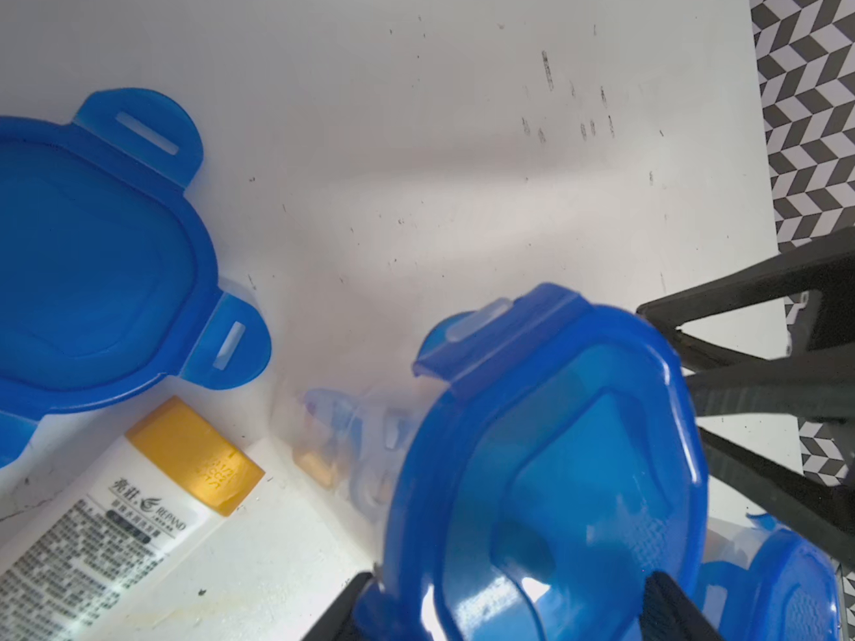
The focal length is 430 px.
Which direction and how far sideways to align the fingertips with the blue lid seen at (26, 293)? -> Left: 5.8in
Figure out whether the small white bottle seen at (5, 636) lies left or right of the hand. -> Left
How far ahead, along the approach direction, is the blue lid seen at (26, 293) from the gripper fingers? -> 2.7in
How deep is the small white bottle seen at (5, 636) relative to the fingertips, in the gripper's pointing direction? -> 0.6in
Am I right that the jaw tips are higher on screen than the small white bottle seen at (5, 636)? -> Yes
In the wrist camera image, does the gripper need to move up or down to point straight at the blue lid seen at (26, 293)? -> Up
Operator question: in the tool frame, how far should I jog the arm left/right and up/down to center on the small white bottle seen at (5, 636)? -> Left: 5.7in, then down: 1.7in
